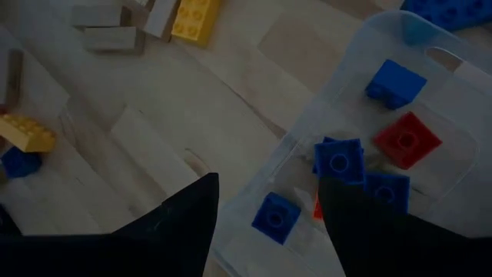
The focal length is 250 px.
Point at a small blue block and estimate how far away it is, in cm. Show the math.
Location: (277, 215)
Edges: (266, 234), (286, 199)
Size in pixels = √((286 − 266)² + (234 − 199)²) = 40 px
Real size ≈ 3.5 cm
Depth = focal length × real size / size in pixels = 250 × 3.5 / 40 = 21.9 cm
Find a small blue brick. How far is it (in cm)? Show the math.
Location: (21, 162)
Edges: (16, 148), (27, 174)
Size in pixels = √((27 − 16)² + (174 − 148)²) = 28 px
Real size ≈ 3.6 cm
Depth = focal length × real size / size in pixels = 250 × 3.6 / 28 = 32.1 cm
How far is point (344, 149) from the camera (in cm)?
18.2
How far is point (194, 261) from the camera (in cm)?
7.3
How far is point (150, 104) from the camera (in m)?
0.28
